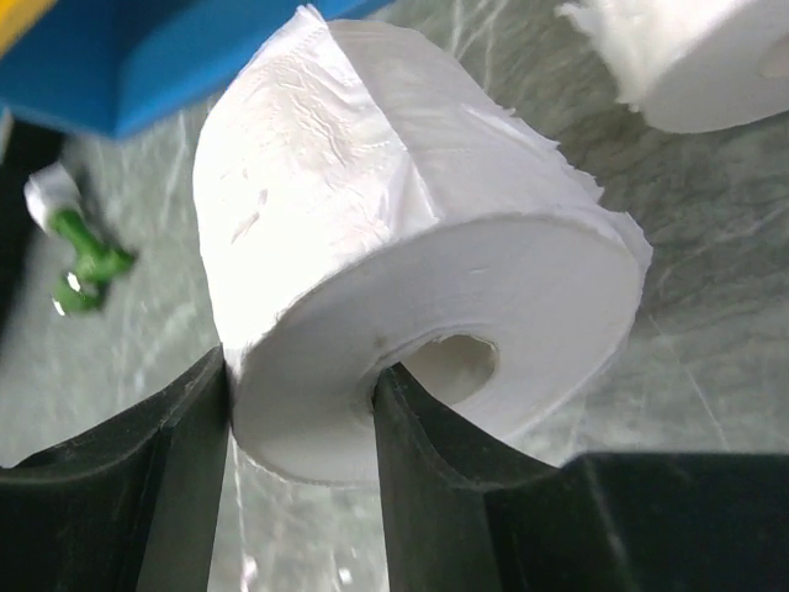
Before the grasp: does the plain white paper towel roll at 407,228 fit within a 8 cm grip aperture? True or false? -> false
